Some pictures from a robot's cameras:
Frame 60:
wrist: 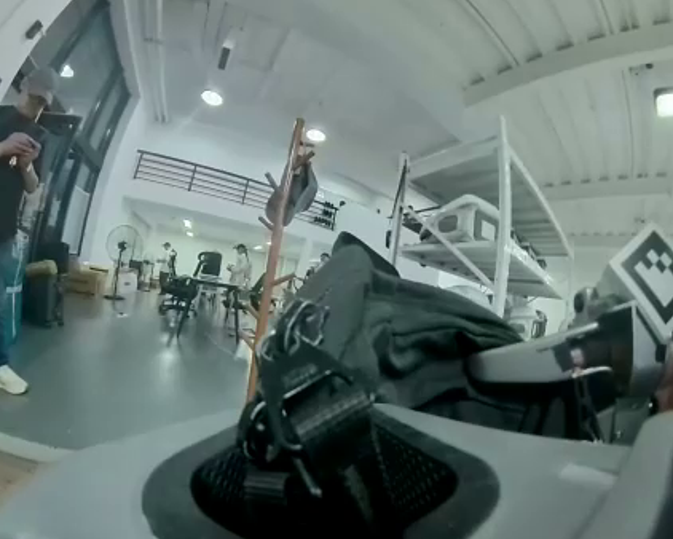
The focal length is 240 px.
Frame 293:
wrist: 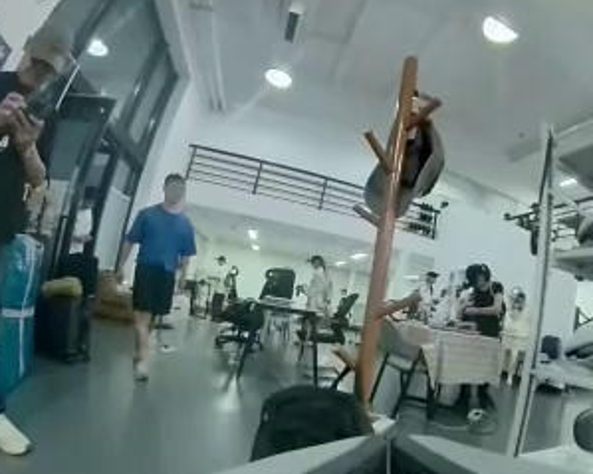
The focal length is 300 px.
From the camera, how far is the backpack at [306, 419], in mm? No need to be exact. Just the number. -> 481
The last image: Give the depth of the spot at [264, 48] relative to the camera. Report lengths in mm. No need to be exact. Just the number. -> 5147
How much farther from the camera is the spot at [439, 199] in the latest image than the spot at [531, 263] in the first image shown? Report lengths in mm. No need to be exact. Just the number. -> 5984
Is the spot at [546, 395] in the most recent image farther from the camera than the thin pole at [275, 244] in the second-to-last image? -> yes
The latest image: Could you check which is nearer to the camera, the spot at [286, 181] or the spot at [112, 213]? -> spot at [112, 213]
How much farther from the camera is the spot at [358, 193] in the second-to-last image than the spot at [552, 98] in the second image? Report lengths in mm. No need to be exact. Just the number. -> 4293
